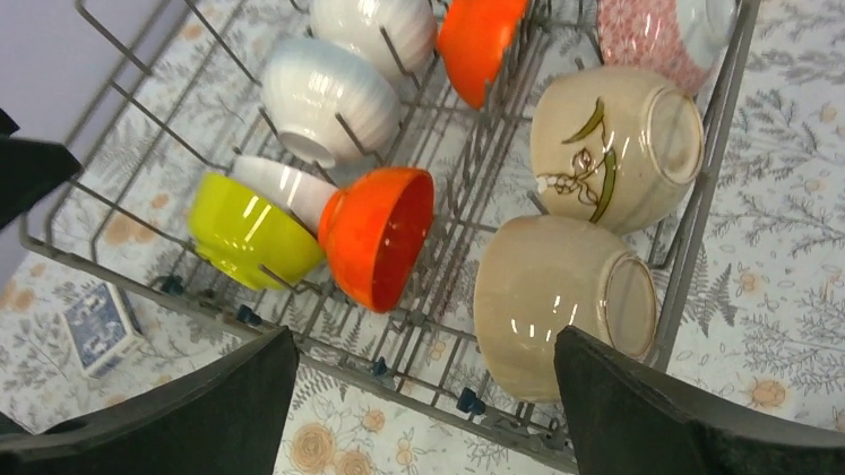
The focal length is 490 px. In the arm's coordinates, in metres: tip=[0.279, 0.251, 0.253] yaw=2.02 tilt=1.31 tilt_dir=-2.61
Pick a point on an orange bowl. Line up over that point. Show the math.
Orange bowl: at (380, 212)
Going straight down, the gripper lands at: (521, 431)
Offset right in the picture ≈ -0.065 m
Offset up in the picture ≈ 0.123 m
Picture right, in the arm's axes = (cos(yaw), sin(yaw)) = (cos(2.02), sin(2.02)) = (-0.434, 0.901)
Picture up, in the arm's axes = (-sin(yaw), cos(yaw)) = (-0.901, -0.434)
Move = offset right · picture right + offset up · picture up = -0.065 · (-0.434, 0.901) + 0.123 · (-0.901, -0.434) = (-0.083, -0.112) m
New position = tip + move = (0.279, 0.251) + (-0.083, -0.112) = (0.196, 0.139) m
Length of the move = √((-0.083)² + (-0.112)²) = 0.139 m
Lined up before the move (within 0.02 m)? 0.139 ≥ 0.02, so no
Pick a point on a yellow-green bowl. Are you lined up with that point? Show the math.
Yellow-green bowl: at (247, 234)
Going straight down, the gripper lands at: (521, 431)
Offset right in the picture ≈ -0.165 m
Offset up in the picture ≈ 0.123 m
Picture right, in the arm's axes = (cos(yaw), sin(yaw)) = (cos(2.02), sin(2.02)) = (-0.434, 0.901)
Picture up, in the arm's axes = (-sin(yaw), cos(yaw)) = (-0.901, -0.434)
Move = offset right · picture right + offset up · picture up = -0.165 · (-0.434, 0.901) + 0.123 · (-0.901, -0.434) = (-0.039, -0.202) m
New position = tip + move = (0.279, 0.251) + (-0.039, -0.202) = (0.240, 0.049) m
Length of the move = √((-0.039)² + (-0.202)²) = 0.206 m
Lined up (within 0.02 m)? 0.206 ≥ 0.02, so no
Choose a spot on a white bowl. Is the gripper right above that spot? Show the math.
White bowl: at (320, 81)
Going straight down, the gripper lands at: (521, 431)
Offset right in the picture ≈ -0.113 m
Offset up in the picture ≈ 0.239 m
Picture right, in the arm's axes = (cos(yaw), sin(yaw)) = (cos(2.02), sin(2.02)) = (-0.434, 0.901)
Picture up, in the arm's axes = (-sin(yaw), cos(yaw)) = (-0.901, -0.434)
Move = offset right · picture right + offset up · picture up = -0.113 · (-0.434, 0.901) + 0.239 · (-0.901, -0.434) = (-0.166, -0.206) m
New position = tip + move = (0.279, 0.251) + (-0.166, -0.206) = (0.113, 0.045) m
Length of the move = √((-0.166)² + (-0.206)²) = 0.265 m
Lined up (within 0.02 m)? 0.265 ≥ 0.02, so no
